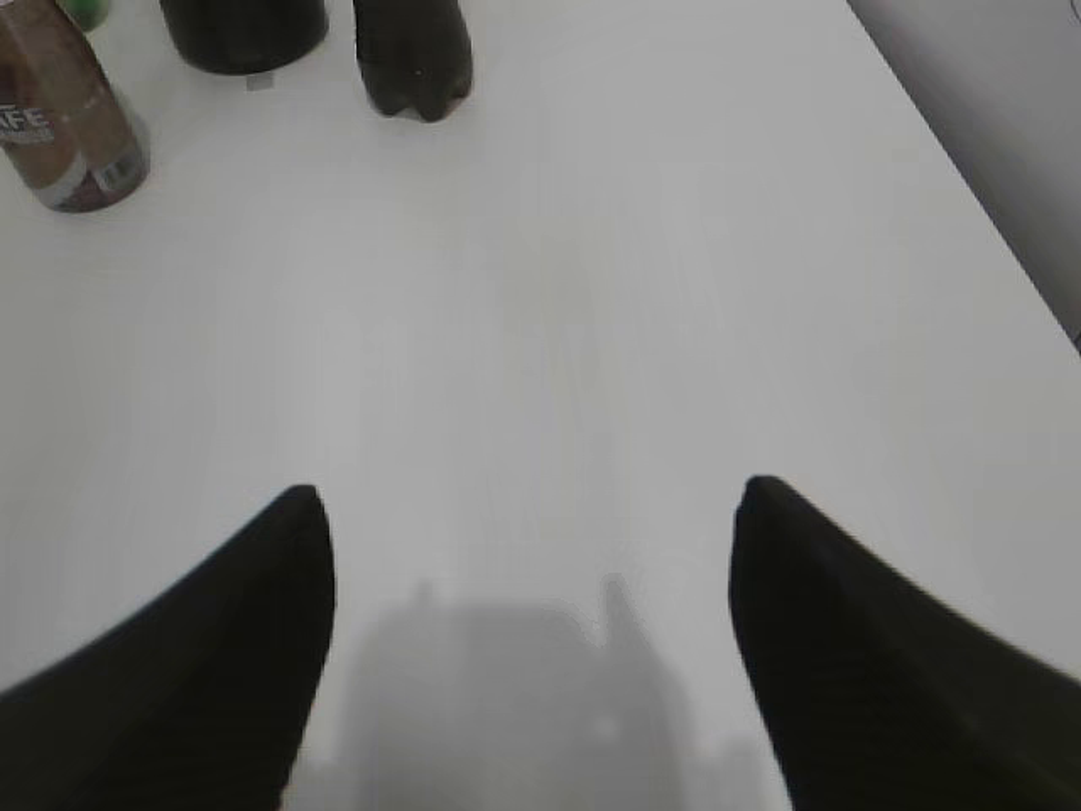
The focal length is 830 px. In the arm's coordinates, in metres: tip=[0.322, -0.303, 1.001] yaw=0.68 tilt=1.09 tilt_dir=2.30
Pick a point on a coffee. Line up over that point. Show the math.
Coffee: pixel (66, 110)
Spot straight below the gripper: (577, 788)
Offset right in the image ≈ -0.197 m
Offset up in the image ≈ 0.245 m
Image right, in the arm's axes = (cos(yaw), sin(yaw)) = (cos(0.68), sin(0.68)) = (0.778, 0.629)
Image up, in the arm's axes = (-sin(yaw), cos(yaw)) = (-0.629, 0.778)
Move = offset right · image right + offset up · image up = -0.197 · (0.778, 0.629) + 0.245 · (-0.629, 0.778) = (-0.307, 0.067) m
Target = tip + move = (0.322, -0.303) + (-0.307, 0.067) = (0.015, -0.236) m
Length of the move = √((-0.307)² + 0.067²) = 0.314 m
Lined up before the move (within 0.02 m)? 0.314 ≥ 0.02, so no
